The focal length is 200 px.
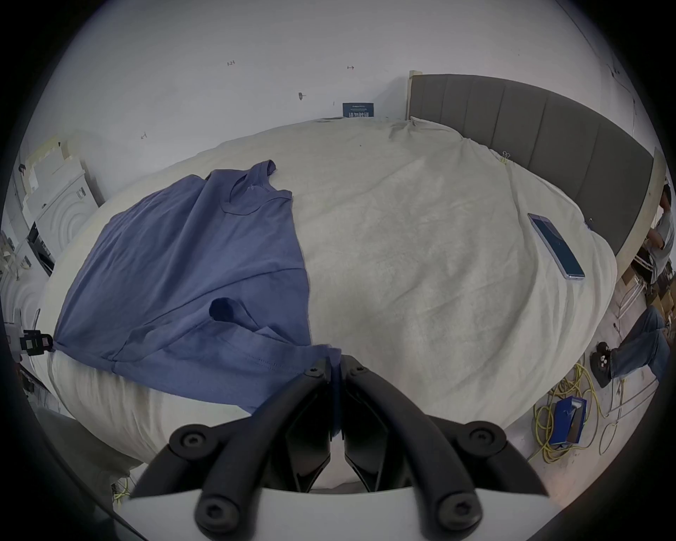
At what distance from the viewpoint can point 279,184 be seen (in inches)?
12.76

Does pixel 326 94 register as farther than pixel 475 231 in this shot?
Yes

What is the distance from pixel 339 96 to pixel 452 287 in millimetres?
1145

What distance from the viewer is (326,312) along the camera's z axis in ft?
0.54

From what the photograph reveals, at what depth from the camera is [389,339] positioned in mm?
146

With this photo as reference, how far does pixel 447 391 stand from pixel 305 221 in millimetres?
235

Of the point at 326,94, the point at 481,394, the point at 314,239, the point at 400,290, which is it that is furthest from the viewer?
the point at 326,94

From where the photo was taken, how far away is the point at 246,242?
0.721ft

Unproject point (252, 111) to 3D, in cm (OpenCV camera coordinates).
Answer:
(-44.7, -83.4, 76.9)

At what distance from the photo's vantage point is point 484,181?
31.7 cm

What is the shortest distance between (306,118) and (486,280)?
1129 mm

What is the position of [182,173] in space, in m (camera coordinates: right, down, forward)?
(-0.531, -0.335, 0.495)

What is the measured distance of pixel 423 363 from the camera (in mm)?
131

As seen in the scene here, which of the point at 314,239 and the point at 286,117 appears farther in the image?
the point at 286,117

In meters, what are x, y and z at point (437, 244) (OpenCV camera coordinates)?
(0.113, -0.030, 0.210)

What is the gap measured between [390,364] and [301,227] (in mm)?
183

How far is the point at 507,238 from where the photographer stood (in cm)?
21.3

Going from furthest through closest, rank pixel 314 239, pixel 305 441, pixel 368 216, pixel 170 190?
pixel 170 190, pixel 368 216, pixel 314 239, pixel 305 441

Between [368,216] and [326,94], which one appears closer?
[368,216]

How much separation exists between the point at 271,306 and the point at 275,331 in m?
0.03

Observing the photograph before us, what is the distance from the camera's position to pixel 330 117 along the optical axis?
0.88 meters

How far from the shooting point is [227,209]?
27.4cm

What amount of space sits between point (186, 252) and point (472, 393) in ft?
1.08
